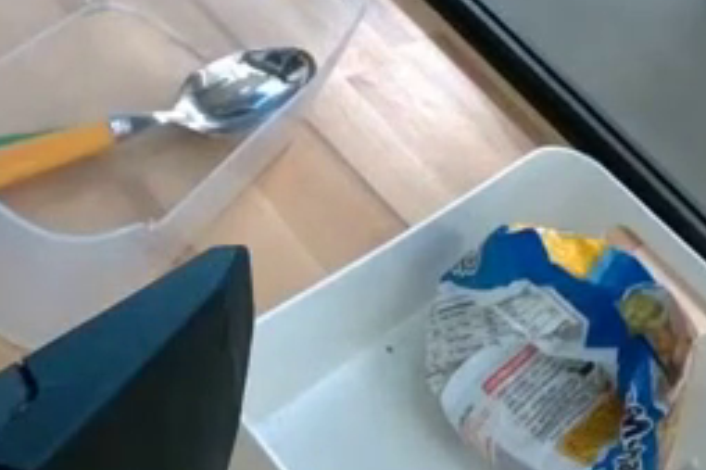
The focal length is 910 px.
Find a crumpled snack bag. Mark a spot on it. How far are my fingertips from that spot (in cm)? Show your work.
Where the fingertips would meet: at (514, 295), depth ≈ 10.9 cm
Crumpled snack bag: at (557, 371), depth ≈ 31.1 cm
Ahead = object depth - fingertip depth = 31.1 - 10.9 = 20.2 cm
Right of the fingertips ≈ 3.5 cm
Down from the fingertips ≈ 6.1 cm
Straight-line distance = sqrt(ahead^2 + right^2 + down^2) = sqrt(20.2^2 + 3.5^2 + 6.1^2) = 21.4 cm
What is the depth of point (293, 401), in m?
0.344
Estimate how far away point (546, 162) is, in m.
0.375
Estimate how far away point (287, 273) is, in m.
0.388
